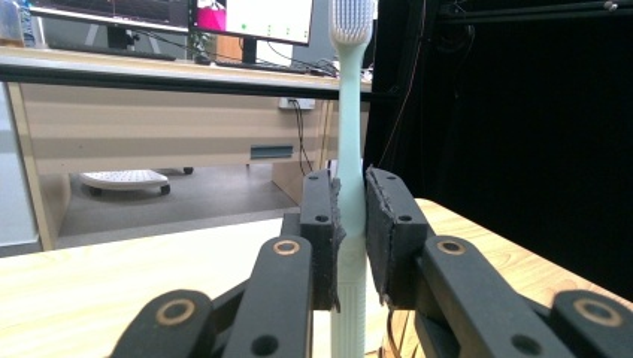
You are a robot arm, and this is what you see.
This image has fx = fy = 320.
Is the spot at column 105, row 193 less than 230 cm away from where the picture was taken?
yes
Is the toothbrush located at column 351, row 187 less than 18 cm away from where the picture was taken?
yes
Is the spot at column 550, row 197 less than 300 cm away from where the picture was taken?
yes
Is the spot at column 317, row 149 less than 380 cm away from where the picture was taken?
yes
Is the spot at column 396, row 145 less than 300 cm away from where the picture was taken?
yes
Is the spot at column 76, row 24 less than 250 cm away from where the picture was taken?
yes
